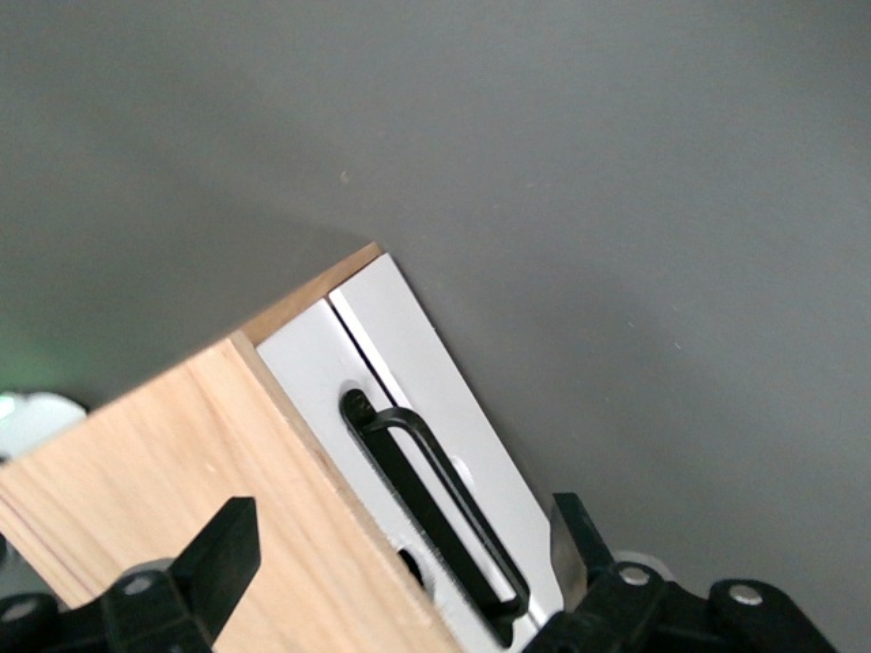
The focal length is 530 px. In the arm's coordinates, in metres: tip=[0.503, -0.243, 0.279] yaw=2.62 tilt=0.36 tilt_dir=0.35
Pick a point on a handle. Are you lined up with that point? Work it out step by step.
Handle: at (370, 425)
Where the gripper would land: (509, 285)
Error right in the picture ≈ -0.062 m
Error up in the picture ≈ -0.043 m
Picture right, in the arm's axes = (cos(yaw), sin(yaw)) = (cos(2.62), sin(2.62)) = (-0.867, 0.498)
Picture up, in the arm's axes = (-sin(yaw), cos(yaw)) = (-0.498, -0.867)
Move = error right · picture right + error up · picture up = -0.062 · (-0.867, 0.498) + (-0.043) · (-0.498, -0.867) = (0.075, 0.006) m
Target = tip + move = (0.503, -0.243) + (0.075, 0.006) = (0.578, -0.237) m
Distance to move = √(0.075² + 0.006²) = 0.075 m
Lined up (within 0.02 m)? 0.075 ≥ 0.02, so no
